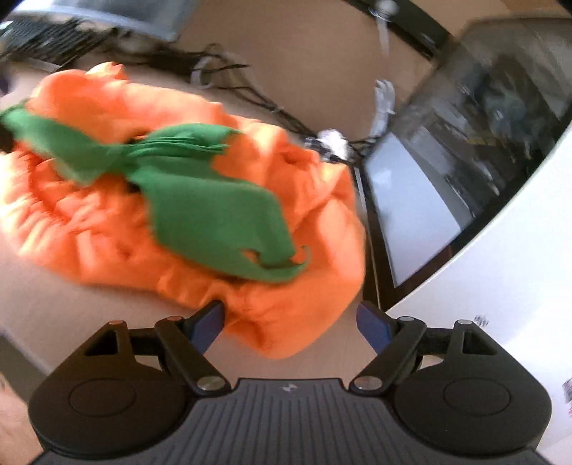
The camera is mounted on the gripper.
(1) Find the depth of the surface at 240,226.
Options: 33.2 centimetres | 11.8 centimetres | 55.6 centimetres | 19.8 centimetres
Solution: 11.8 centimetres
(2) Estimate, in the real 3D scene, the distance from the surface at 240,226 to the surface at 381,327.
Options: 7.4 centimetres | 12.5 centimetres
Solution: 7.4 centimetres
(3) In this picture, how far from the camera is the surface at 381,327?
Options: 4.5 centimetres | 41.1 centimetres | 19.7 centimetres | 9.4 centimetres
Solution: 9.4 centimetres
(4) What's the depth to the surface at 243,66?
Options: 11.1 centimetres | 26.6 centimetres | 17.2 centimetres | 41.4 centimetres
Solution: 41.4 centimetres
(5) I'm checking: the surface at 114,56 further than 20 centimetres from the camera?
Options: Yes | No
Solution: Yes
